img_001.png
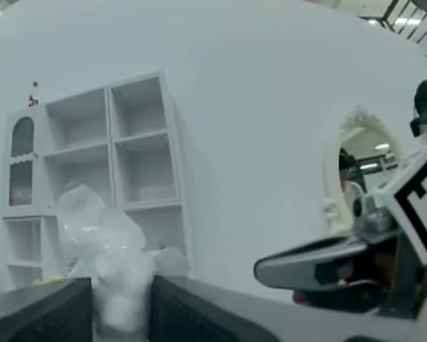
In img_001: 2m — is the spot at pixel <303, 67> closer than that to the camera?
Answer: Yes
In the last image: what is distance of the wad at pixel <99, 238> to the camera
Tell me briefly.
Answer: Depth: 0.10m.
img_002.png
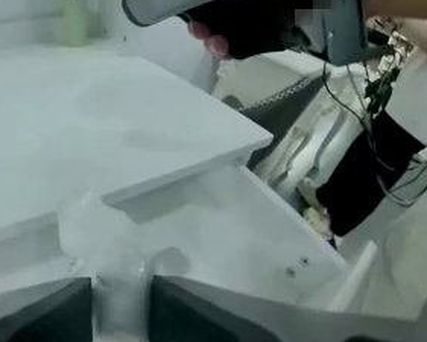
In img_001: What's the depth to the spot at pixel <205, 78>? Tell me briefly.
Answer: Close to 1.30m.
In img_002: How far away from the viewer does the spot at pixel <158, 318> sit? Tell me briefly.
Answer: Roughly 0.09m from the viewpoint.
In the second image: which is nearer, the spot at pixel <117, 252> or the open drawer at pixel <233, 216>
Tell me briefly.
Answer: The spot at pixel <117, 252>.
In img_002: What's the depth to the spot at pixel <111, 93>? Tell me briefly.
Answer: Somewhere near 0.31m.
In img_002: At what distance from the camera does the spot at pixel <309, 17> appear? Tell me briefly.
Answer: Looks like 0.13m.
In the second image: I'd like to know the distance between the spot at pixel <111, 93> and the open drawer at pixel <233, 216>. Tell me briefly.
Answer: Somewhere around 0.27m.
